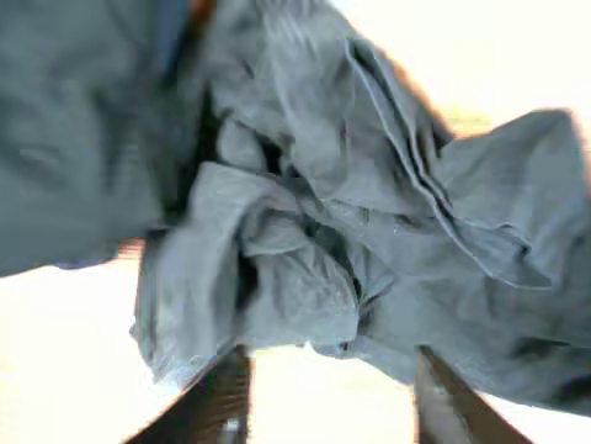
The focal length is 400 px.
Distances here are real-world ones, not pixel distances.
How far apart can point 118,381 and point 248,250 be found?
0.601ft

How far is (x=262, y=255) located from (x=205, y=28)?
13.4 cm

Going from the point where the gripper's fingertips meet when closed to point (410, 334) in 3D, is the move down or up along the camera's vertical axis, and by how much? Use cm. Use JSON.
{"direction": "down", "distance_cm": 4.4}

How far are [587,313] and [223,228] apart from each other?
0.775 feet

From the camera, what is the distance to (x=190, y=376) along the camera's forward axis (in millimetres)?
221

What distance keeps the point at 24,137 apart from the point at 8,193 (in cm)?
2.6

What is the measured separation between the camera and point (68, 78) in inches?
7.26

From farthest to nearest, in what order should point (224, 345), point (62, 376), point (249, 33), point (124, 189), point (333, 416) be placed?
point (62, 376)
point (333, 416)
point (249, 33)
point (224, 345)
point (124, 189)

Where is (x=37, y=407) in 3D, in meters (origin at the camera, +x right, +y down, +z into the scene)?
(-0.195, 0.141, 0.322)

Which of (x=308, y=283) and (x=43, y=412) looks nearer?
(x=308, y=283)

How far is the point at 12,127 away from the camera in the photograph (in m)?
0.189

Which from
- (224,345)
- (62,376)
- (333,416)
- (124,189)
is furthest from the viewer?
(62,376)

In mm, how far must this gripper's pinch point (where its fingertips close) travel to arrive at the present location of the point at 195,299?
118

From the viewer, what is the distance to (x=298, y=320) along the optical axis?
9.05 inches

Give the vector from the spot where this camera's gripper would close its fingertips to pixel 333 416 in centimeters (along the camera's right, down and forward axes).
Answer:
(1.9, 10.7, 19.3)

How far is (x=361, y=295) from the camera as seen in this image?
261 mm

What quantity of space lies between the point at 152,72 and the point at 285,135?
82 mm

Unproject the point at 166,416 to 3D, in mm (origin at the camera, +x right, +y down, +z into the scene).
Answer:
(-20, 30, 64)

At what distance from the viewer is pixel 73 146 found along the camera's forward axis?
0.612 ft

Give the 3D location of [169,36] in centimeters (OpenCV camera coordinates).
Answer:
(-6.3, -9.3, 20.6)

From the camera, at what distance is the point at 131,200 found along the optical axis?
0.188 m

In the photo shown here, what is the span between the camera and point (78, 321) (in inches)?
11.97

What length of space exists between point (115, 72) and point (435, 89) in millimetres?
177

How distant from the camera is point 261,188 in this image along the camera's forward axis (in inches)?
7.65

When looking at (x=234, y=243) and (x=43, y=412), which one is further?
(x=43, y=412)

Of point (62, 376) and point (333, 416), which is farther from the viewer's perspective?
point (62, 376)

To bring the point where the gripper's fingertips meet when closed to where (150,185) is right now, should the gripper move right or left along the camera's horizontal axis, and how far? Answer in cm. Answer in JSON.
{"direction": "left", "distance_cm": 7.5}
